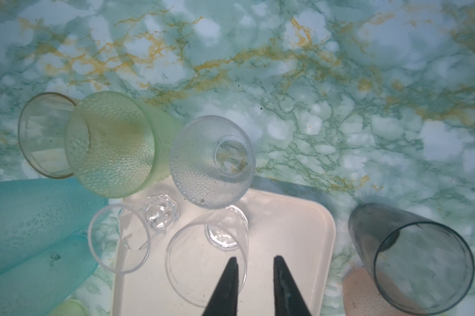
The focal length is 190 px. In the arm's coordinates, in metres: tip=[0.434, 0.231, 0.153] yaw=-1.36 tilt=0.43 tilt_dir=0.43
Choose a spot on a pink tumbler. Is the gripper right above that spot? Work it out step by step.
Pink tumbler: pixel (359, 303)
Going straight down, the gripper lands at: (263, 198)
Offset right in the image: about 0.097 m
Offset up in the image: about -0.090 m
Image right, in the arm's axes = (cos(yaw), sin(yaw)) = (cos(-1.36), sin(-1.36)) = (0.209, -0.978)
Image up, in the arm's axes = (-sin(yaw), cos(yaw)) = (0.978, 0.209)
Move = offset right * image right + offset up * image up = 0.097 * (0.209, -0.978) + (-0.090) * (0.978, 0.209) = (-0.068, -0.114) m
Goal = tip + move = (0.434, 0.231) + (-0.068, -0.114) = (0.366, 0.117) m
Length of the move = sqrt((-0.068)^2 + (-0.114)^2) = 0.133 m
Lined up (within 0.02 m)? 0.133 >= 0.02, so no
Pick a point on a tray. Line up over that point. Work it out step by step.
Tray: pixel (296, 229)
Going straight down, the gripper lands at: (263, 198)
Offset right in the image: about 0.040 m
Offset up in the image: about -0.036 m
Image right, in the arm's axes = (cos(yaw), sin(yaw)) = (cos(-1.36), sin(-1.36)) = (0.209, -0.978)
Image up, in the arm's axes = (-sin(yaw), cos(yaw)) = (0.978, 0.209)
Move = offset right * image right + offset up * image up = 0.040 * (0.209, -0.978) + (-0.036) * (0.978, 0.209) = (-0.027, -0.047) m
Goal = tip + move = (0.434, 0.231) + (-0.027, -0.047) = (0.407, 0.184) m
Length of the move = sqrt((-0.027)^2 + (-0.047)^2) = 0.054 m
Lined up before moving (within 0.02 m)? 0.054 >= 0.02, so no
